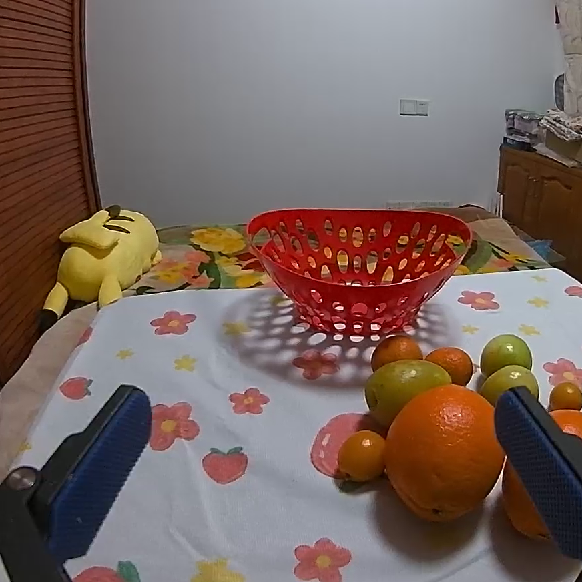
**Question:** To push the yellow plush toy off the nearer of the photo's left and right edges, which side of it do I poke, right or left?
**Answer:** right

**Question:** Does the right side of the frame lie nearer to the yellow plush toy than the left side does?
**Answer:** no

